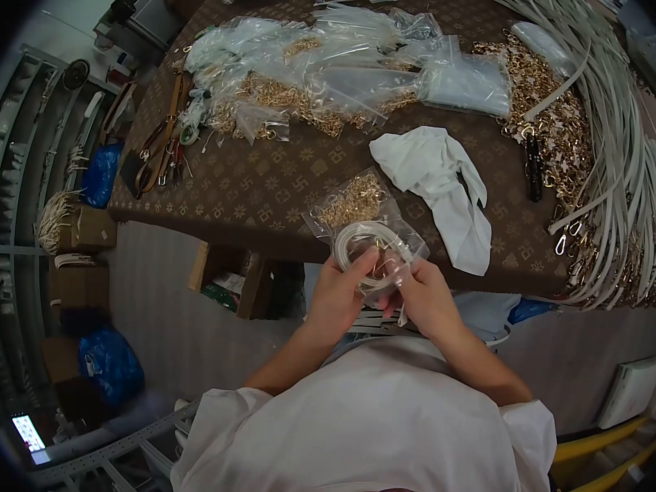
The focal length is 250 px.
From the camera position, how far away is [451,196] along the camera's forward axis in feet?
0.951

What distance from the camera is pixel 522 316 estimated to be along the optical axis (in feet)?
2.699

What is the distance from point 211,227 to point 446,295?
0.381m

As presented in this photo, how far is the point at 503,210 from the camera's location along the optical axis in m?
0.275

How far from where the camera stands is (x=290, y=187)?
1.189 feet

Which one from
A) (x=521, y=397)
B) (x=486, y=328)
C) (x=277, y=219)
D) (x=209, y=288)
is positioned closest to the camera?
(x=521, y=397)

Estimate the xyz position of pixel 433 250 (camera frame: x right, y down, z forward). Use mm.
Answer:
(133, 6, 298)

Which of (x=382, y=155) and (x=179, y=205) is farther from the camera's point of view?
(x=179, y=205)

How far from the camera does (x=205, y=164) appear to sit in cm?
41.5

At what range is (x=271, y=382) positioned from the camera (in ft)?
1.036

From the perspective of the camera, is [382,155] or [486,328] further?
[486,328]

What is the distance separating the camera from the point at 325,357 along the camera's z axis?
0.959 feet

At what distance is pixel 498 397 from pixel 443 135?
343 millimetres

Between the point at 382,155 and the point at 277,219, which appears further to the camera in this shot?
the point at 277,219

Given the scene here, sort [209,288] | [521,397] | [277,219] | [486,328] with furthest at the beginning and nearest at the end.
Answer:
[209,288]
[486,328]
[277,219]
[521,397]

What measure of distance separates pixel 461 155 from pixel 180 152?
20.31 inches

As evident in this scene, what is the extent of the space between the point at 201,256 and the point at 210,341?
54.7 centimetres

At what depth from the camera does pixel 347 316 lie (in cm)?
28.4

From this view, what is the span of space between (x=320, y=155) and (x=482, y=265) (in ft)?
0.893

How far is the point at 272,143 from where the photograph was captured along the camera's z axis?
14.83 inches

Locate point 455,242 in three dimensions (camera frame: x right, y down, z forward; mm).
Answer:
(159, -5, 286)

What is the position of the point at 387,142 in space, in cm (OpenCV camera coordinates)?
(7.6, -13.2, 29.7)

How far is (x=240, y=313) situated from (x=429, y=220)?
0.895 meters
